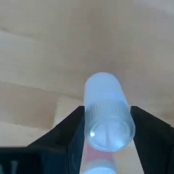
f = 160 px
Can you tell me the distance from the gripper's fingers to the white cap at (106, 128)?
2 cm
